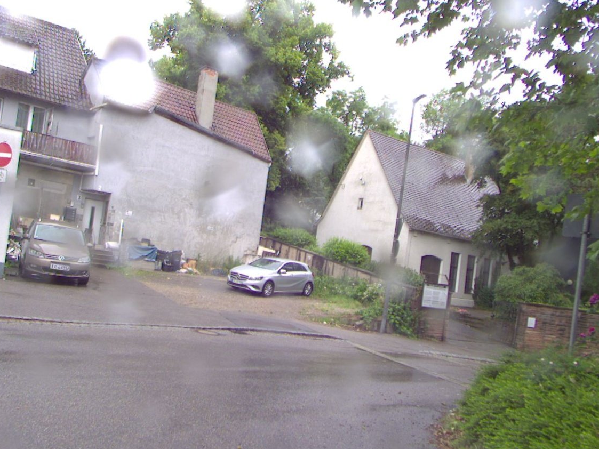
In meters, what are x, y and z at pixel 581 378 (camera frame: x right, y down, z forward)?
(2.72, 1.44, 5.22)

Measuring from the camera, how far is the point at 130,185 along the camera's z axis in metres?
24.8

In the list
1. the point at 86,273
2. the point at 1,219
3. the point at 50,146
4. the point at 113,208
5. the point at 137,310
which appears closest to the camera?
the point at 137,310

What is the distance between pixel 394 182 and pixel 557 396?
2880 centimetres

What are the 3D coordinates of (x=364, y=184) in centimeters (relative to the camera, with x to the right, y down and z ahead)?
(413, -243, 3473)

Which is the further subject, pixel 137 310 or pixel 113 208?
pixel 113 208

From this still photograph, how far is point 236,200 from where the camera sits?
28.0m

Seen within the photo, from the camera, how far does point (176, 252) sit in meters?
25.5

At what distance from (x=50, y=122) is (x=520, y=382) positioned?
77.2 feet

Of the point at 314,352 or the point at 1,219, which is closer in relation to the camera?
the point at 314,352

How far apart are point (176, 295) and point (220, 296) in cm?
202

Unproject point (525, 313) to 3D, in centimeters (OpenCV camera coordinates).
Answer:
(879, 338, 2117)

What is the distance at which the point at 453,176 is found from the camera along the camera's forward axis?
124ft

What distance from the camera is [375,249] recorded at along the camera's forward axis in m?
33.1

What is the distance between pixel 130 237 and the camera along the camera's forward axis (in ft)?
81.7

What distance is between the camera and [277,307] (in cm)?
1801

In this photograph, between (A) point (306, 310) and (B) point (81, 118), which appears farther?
(B) point (81, 118)

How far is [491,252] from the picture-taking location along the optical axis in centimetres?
3178

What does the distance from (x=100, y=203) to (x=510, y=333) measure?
1973cm

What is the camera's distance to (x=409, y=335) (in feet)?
61.5

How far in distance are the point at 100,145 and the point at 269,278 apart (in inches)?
417

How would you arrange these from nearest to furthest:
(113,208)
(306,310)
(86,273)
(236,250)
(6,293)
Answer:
(6,293)
(86,273)
(306,310)
(113,208)
(236,250)

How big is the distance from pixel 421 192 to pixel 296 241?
30.9 feet
